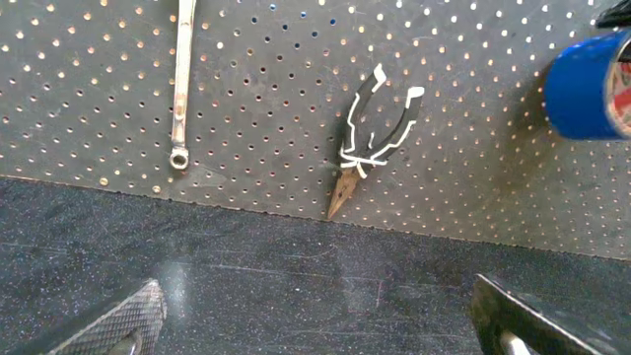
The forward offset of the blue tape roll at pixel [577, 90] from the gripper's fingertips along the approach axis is 248 mm.
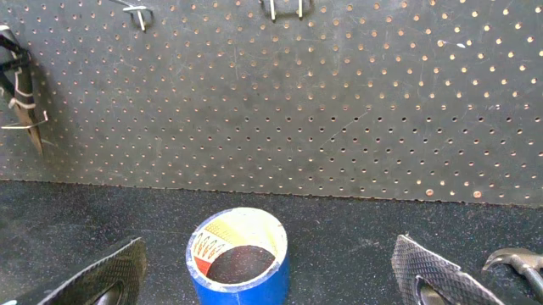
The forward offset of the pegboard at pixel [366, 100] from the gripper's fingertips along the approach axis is 232 mm.
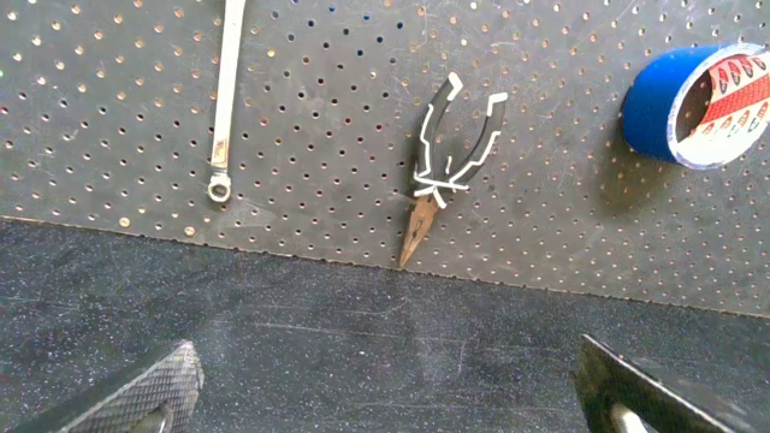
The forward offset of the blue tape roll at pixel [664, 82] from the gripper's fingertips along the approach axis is 264 mm.
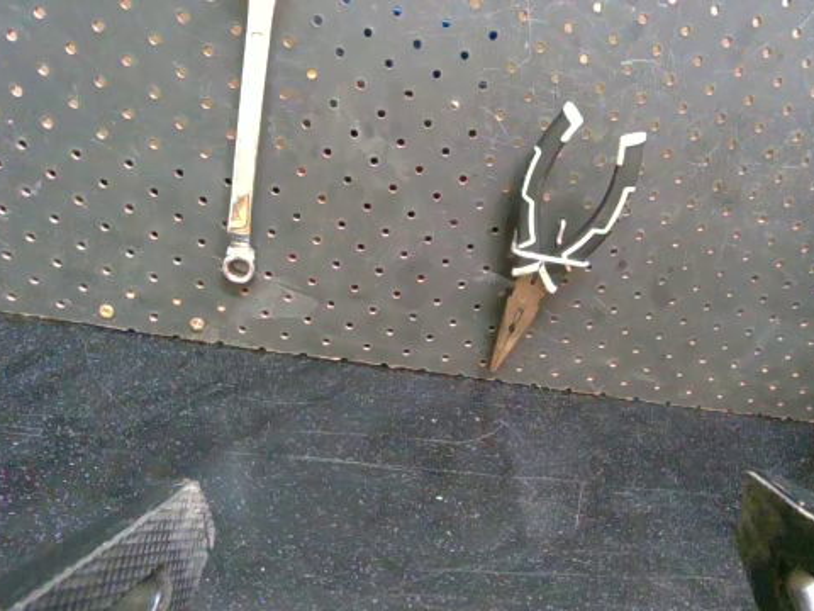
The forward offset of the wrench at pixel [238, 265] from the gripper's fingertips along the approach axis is 229 mm.
